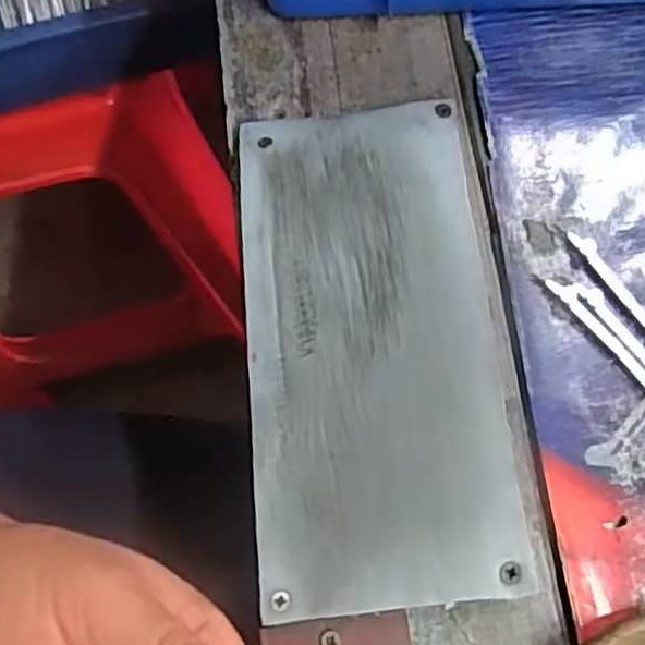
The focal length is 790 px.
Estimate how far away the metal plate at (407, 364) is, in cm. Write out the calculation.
Edge pixels: (344, 114), (401, 610)
True size ~ 19.1 cm
Size in the image = sqrt((401 - 344)**2 + (610 - 114)**2) = 499 px
Distance from the camera = focal length * true size / size in the image = 790 * 19.1 / 499 = 30.2 cm
